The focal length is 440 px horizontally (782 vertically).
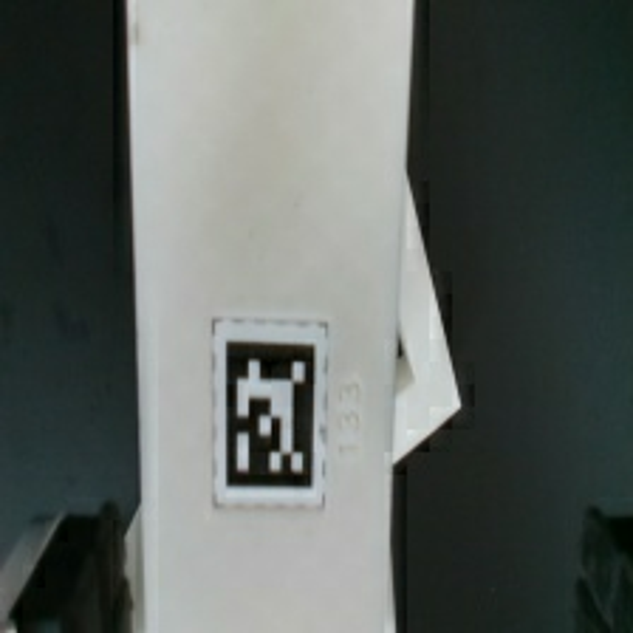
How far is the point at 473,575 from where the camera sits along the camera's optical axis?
0.955 ft

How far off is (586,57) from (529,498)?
153mm

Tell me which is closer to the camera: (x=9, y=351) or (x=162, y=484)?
(x=162, y=484)

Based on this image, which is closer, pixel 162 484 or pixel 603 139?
pixel 162 484

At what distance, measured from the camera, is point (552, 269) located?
26.9cm

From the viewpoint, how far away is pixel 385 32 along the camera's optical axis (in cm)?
9.0

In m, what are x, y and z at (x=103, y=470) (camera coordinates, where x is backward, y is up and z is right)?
(-0.272, -0.054, -0.132)

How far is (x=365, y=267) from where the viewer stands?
9.5 centimetres

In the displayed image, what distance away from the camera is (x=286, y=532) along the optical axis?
3.97 inches

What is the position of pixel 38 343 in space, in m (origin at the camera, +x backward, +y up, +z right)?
(-0.260, -0.010, -0.164)

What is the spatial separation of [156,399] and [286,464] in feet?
0.10

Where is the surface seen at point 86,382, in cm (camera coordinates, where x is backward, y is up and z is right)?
(-26.5, -2.4, -13.9)

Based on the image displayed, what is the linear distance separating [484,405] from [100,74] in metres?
0.25

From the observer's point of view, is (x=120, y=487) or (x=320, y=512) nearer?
(x=320, y=512)

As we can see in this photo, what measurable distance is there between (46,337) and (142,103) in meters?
0.21

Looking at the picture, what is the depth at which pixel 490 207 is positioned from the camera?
0.861ft

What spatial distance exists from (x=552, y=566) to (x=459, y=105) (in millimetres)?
180

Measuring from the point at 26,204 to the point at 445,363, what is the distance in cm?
23.8

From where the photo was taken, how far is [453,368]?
27.3 cm

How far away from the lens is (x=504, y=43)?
0.827 feet

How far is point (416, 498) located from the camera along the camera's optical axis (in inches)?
11.12
